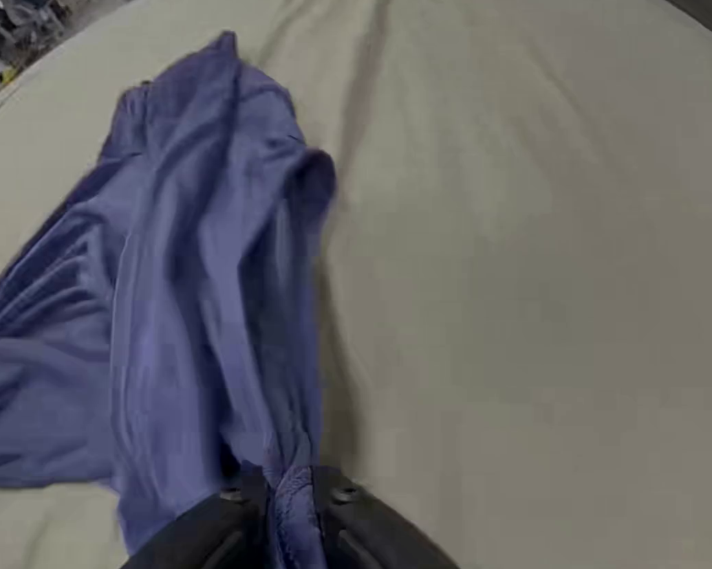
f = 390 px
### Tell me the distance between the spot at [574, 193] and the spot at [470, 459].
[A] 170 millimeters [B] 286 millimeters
[A]

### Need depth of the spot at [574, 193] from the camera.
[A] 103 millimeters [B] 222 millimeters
[B]

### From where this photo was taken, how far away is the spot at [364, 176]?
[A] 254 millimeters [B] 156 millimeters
[A]

